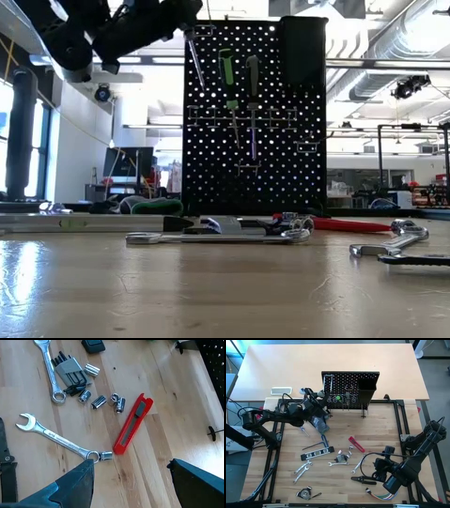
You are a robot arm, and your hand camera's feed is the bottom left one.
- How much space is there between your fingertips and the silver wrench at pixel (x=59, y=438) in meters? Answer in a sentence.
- Measured from the fingertips, the silver wrench at pixel (x=59, y=438) is 0.202 metres away.
